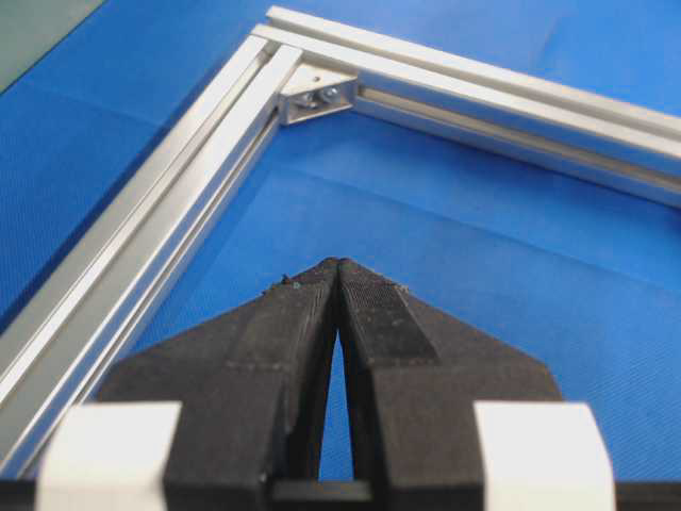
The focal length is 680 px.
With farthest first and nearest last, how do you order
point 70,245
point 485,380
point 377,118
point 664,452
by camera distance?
point 377,118, point 70,245, point 664,452, point 485,380

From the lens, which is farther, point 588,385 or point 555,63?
point 555,63

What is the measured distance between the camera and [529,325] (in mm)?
263

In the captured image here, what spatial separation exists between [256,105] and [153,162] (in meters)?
0.05

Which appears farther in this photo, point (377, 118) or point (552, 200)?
point (377, 118)

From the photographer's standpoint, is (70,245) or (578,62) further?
(578,62)

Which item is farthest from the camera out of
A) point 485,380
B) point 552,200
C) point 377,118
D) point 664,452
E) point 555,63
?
point 555,63

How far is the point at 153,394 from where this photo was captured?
0.07 metres

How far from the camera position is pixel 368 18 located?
0.39 meters

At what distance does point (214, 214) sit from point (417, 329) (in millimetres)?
201

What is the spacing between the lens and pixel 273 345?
0.09 meters

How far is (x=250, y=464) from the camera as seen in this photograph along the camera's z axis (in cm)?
6.2

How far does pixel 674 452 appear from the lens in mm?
234

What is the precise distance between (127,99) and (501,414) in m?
0.30

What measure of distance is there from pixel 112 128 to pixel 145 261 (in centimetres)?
10.4

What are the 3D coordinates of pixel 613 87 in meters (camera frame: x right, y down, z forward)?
(0.151, -0.087, 0.359)

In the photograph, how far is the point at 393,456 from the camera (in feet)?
0.21

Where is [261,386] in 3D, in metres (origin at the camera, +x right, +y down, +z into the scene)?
(-0.007, 0.014, 0.072)

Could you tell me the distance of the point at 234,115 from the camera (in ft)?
0.96

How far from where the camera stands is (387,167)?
31.2 cm

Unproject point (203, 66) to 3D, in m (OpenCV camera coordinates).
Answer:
(-0.065, -0.096, 0.351)

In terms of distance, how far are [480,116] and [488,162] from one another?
0.02m

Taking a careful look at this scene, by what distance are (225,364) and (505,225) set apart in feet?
0.77
